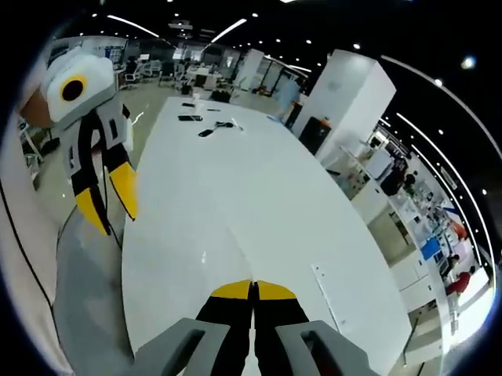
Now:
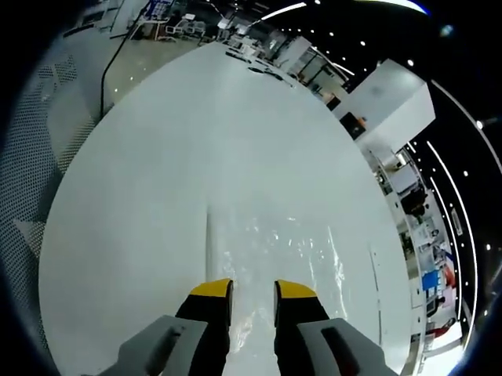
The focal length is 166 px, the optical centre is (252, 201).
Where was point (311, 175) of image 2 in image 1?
[247, 232]
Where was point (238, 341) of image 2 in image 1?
hidden
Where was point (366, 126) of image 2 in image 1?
[331, 124]
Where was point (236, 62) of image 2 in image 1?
[188, 129]
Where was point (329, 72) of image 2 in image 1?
[289, 74]
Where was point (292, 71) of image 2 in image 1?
[253, 86]
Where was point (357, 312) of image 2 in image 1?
hidden
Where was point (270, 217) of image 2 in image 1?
[218, 271]
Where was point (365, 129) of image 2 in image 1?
[330, 128]
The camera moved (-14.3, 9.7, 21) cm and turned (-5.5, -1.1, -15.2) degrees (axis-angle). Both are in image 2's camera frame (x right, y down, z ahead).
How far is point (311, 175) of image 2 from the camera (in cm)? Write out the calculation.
In image 1: (247, 232)
Lens distortion: small
With the camera's turn undone = (247, 232) rotated by (5.5, 1.1, 15.2) degrees = (244, 214)
Shift in x = 244 - 311 = -67 px
Pixels from centre = 244 - 252 = -8 px
Depth = (focal length × move right - pixels from centre × move ahead) / shift = (166 × (-14.3) - (-8) × 21) / (-67) = (-2373.8 - (-168)) / (-67) = -2205.8 / (-67) = 32.9 cm
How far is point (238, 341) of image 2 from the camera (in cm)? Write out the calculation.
In image 1: hidden, so can't triangulate
Estimated depth ≈ 11.3 cm
